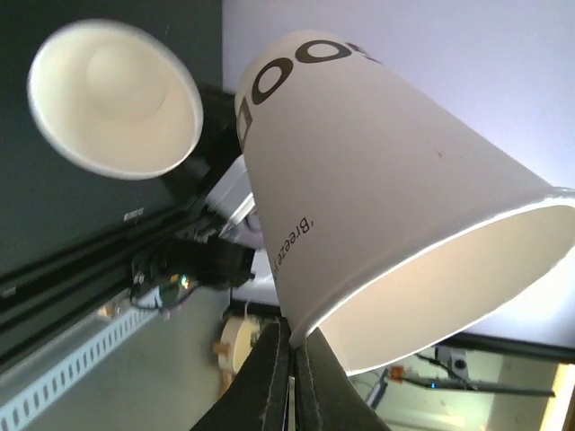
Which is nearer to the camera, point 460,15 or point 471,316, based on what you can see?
point 471,316

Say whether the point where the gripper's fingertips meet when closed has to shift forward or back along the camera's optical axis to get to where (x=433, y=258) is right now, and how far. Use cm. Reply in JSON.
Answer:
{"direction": "forward", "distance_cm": 3.7}

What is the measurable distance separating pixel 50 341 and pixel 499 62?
2.733 feet

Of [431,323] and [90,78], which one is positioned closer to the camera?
[431,323]

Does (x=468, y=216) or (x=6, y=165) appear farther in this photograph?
(x=6, y=165)

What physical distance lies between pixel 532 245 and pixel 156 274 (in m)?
0.53

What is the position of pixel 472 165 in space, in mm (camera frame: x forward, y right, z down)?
(72, 38, -11)

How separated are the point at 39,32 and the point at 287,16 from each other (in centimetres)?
52.1

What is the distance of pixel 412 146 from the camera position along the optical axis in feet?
0.25

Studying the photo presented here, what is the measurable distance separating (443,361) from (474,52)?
66.5cm

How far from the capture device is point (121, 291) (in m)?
0.48

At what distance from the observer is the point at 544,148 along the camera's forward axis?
0.68 m

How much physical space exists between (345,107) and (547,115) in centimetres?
77.0

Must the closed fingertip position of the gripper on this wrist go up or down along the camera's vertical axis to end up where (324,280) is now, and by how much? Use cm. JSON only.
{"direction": "up", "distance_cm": 2.0}

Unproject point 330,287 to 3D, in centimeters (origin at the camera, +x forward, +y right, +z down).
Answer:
(7.1, 0.8, 1.4)

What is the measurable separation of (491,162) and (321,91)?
0.05 m

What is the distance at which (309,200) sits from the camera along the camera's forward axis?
8.3cm

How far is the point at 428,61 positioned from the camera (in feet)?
2.26

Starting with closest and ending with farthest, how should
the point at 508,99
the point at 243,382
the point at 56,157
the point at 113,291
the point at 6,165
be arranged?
the point at 243,382 → the point at 6,165 → the point at 56,157 → the point at 113,291 → the point at 508,99

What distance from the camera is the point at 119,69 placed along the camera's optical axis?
0.704ft

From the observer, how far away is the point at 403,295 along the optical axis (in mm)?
136

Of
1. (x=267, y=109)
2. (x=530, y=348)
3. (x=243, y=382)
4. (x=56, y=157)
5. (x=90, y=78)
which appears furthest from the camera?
(x=530, y=348)

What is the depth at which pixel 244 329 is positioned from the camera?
0.88 meters

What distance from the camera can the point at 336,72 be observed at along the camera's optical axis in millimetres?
105

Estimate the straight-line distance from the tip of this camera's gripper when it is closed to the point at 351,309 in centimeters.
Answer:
4.5

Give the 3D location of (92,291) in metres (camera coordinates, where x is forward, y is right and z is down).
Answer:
(0.426, -0.239, 0.089)

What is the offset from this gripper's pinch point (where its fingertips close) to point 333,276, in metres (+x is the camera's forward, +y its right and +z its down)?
(-0.024, 0.009, -0.021)
